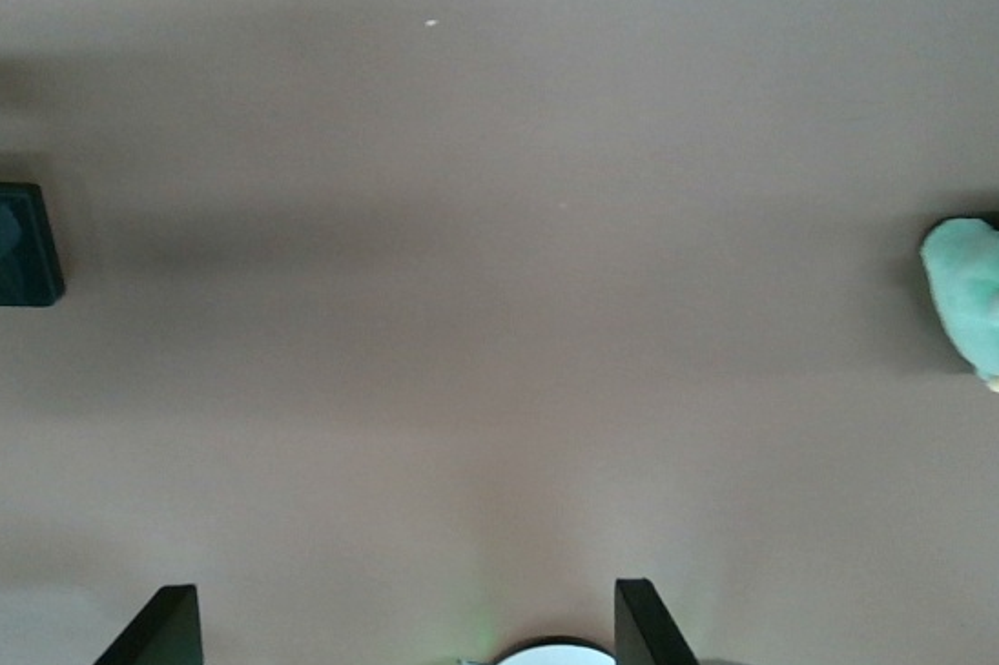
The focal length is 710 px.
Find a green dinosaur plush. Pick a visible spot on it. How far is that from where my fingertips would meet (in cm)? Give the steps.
Where the fingertips would meet: at (408, 594), depth ≈ 16.4 cm
Green dinosaur plush: at (979, 266), depth ≈ 41.7 cm
Forward = object depth − fingertip depth = 41.7 − 16.4 = 25.3 cm
Right of the fingertips ≈ 32.4 cm
Down from the fingertips ≈ -10.2 cm
Total distance = √(forward² + right² + down²) = √(25.3² + 32.4² + (-10.2)²) = 42.4 cm
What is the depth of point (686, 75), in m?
0.415
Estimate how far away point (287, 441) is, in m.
0.555
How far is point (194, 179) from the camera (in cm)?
44.9
